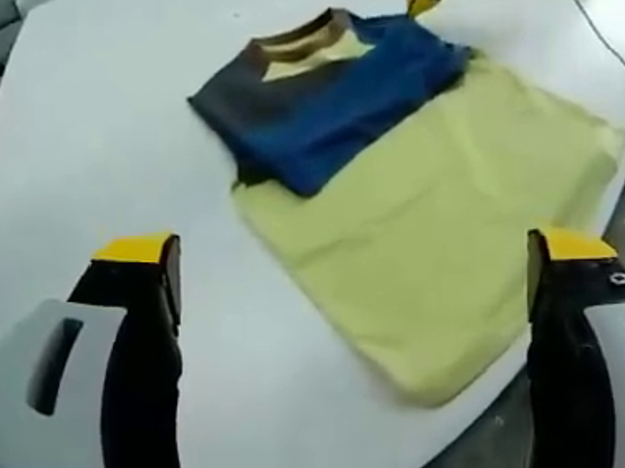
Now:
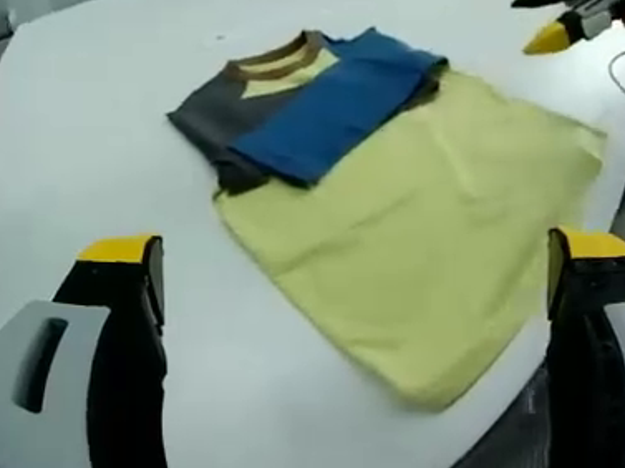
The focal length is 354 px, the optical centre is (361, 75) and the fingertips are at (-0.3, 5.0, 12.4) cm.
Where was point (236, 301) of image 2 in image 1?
[254, 294]
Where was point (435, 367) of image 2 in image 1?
[436, 365]
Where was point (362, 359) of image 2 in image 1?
[369, 355]
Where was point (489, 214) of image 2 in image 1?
[500, 211]
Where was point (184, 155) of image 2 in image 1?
[204, 142]
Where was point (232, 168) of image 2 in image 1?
[252, 158]
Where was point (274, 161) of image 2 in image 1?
[293, 153]
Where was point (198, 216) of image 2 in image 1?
[216, 207]
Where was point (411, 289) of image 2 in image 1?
[423, 285]
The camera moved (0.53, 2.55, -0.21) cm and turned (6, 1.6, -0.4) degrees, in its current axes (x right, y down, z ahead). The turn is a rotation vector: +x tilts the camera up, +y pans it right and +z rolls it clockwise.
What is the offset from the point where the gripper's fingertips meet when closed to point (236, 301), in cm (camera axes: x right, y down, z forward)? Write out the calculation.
Match in image 1: (254, 294)
Lens distortion: large, but it has little effect on this depth
With the camera's turn undone = (254, 294) rotated by (-6, -1.6, 0.4) degrees = (233, 351)
Disparity in y = 351 - 301 = 50 px
Pixels from centre = 351 - 75 = 276 px
Depth = (focal length · move down - pixels from centre · move ahead) / disparity = (354 · 2.55 - 276 · (-0.21)) / 50 = (902.7 - (-57.96)) / 50 = 960.66 / 50 = 19.2 cm
Right of the camera ≈ -8.5 cm
Down from the camera ≈ 15.2 cm
Offset = (right, down, depth) - fingertips = (-8.5, 15.2, 19.2) - (-0.3, 5.0, 12.4) = (-8.2, 10.2, 6.8) cm
Between the fingers? no
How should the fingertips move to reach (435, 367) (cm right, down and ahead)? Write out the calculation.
Match in image 1: (436, 365)
Lens distortion: too large to triangulate
Depth ≈ 15.2 cm
Right of the camera ≈ 4.3 cm
Down from the camera ≈ 17.2 cm
Offset = (right, down, depth) - fingertips = (4.3, 17.2, 15.2) - (-0.3, 5.0, 12.4) = (4.6, 12.2, 2.8) cm
Between the fingers? no
